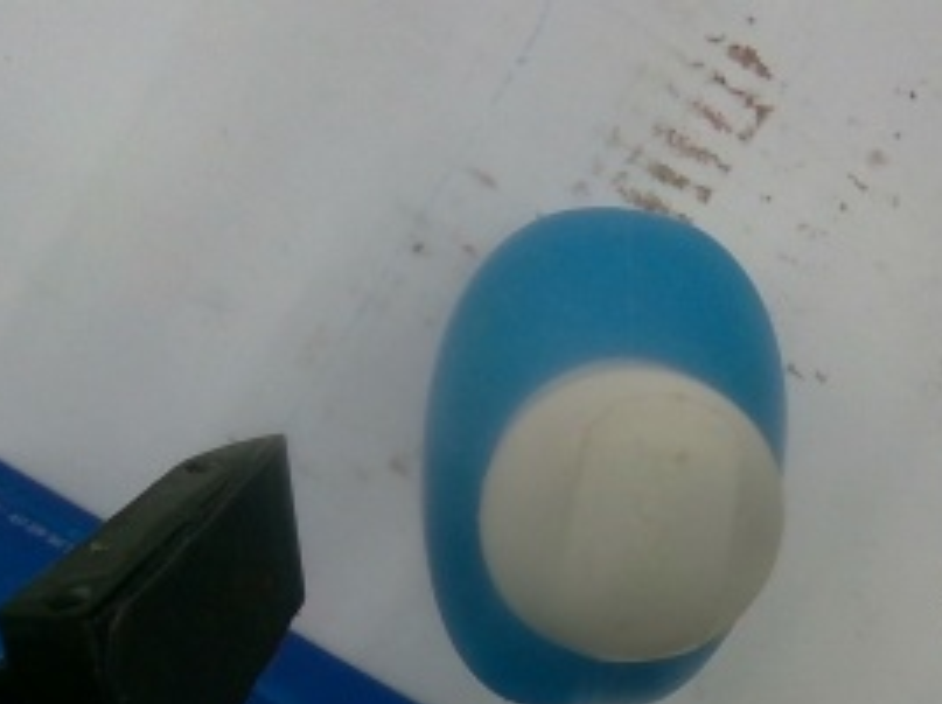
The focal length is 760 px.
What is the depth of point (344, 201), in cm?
25.7
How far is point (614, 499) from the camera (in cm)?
7.3
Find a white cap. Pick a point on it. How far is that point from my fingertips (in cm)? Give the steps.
Where the fingertips would meet: pixel (614, 472), depth ~ 11.4 cm
White cap: pixel (611, 460), depth ~ 7.3 cm
Ahead = object depth - fingertip depth = 7.3 - 11.4 = -4.1 cm
Right of the fingertips ~ -0.4 cm
Down from the fingertips ~ -0.4 cm
Total distance = sqrt(ahead**2 + right**2 + down**2) = sqrt((-4.1)**2 + (-0.4)**2 + (-0.4)**2) = 4.1 cm
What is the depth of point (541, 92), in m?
0.254
